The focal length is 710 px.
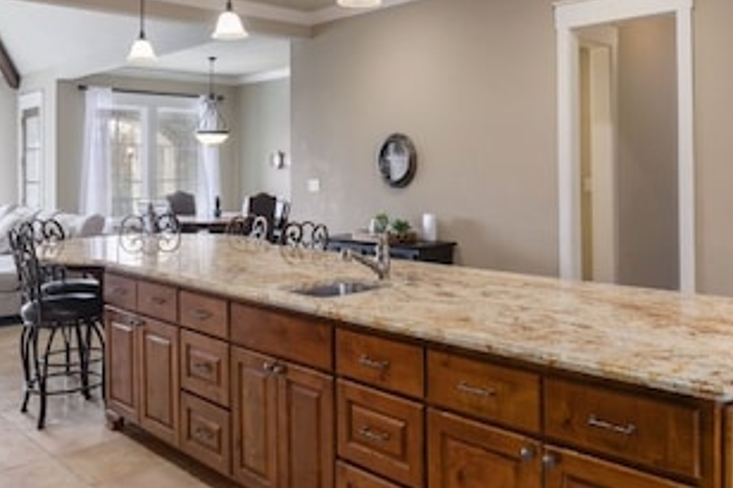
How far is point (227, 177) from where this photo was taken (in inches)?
482

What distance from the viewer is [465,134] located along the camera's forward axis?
5.31 m

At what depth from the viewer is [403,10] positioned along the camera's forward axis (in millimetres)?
5755

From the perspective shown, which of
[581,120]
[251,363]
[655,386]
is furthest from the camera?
[581,120]

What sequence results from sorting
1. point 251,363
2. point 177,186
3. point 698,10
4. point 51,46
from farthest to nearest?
point 177,186
point 51,46
point 698,10
point 251,363

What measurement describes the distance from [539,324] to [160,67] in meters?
9.83

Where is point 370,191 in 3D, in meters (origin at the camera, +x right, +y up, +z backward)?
(0.06, 0.47, -6.28)

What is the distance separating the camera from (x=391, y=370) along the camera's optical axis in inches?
83.8

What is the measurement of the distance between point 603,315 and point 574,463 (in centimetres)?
54

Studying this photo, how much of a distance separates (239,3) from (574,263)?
381 centimetres

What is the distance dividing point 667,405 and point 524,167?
3.58 metres

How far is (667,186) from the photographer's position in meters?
5.89

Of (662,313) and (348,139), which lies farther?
(348,139)

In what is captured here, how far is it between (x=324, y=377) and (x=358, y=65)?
438cm

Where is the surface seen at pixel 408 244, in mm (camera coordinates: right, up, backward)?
(348, 6, -5504)

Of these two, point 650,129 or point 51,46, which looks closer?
point 650,129

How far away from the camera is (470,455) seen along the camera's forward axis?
1.90m

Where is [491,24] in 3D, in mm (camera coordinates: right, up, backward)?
(928, 1614, -5037)

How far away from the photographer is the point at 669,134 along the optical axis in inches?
228

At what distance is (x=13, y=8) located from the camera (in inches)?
359

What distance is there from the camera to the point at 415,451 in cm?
207

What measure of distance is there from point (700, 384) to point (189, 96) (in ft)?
36.6

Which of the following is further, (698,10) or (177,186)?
(177,186)
